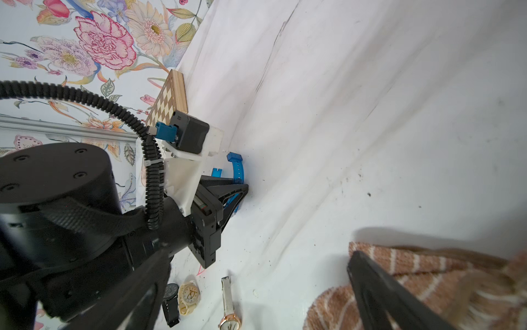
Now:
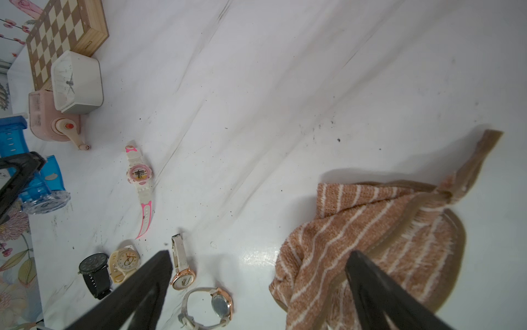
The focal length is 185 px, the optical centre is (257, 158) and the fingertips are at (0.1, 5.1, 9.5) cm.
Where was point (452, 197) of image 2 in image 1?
[516, 285]
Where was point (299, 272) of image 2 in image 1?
out of view
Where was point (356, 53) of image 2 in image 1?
[377, 105]
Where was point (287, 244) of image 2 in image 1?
[313, 308]
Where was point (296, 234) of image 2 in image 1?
[322, 298]
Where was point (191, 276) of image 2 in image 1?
[237, 323]
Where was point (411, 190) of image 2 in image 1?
[468, 264]
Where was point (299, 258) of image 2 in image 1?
[327, 328]
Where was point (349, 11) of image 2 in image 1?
[365, 68]
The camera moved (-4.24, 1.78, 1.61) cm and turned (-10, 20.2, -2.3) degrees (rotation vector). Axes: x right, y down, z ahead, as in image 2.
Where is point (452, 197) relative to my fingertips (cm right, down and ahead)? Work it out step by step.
Match in image 1: (516, 285)
Lens distortion: small
Without the rotation = (516, 285) rotated by (10, -20.2, 2.3) degrees = (370, 220)
Disparity in x = 370 - 452 = -82 px
Pixels from centre = 370 - 257 = 113 px
Depth = (focal length × move right - pixels from centre × move ahead) / disparity = (185 × (-4.24) - 113 × 1.61) / (-82) = (-784.4 - 181.93) / (-82) = -966.33 / (-82) = 11.8 cm
Right of the camera = (x - centre x) × depth / focal length = (452 - 257) × 11.8 / 185 = 12.4 cm
Down from the camera = (y - centre y) × depth / focal length = (197 - 158) × 11.8 / 185 = 2.5 cm
From the fingertips = (right, down, depth) - fingertips = (12.4, 2.5, 11.8) - (0.1, 5.1, 9.5) = (12.3, -2.6, 2.3) cm
Would the fingertips close on that exact spot? no
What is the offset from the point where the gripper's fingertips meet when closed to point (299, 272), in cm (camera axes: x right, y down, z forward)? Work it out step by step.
Match in image 1: out of view, so can't triangulate
Depth ≈ 15.0 cm
Right of the camera ≈ 3.4 cm
Down from the camera ≈ 8.6 cm
From the fingertips = (right, down, depth) - fingertips = (3.4, 8.6, 15.0) - (0.1, 5.1, 9.5) = (3.3, 3.5, 5.5) cm
Would the fingertips close on that exact spot? no
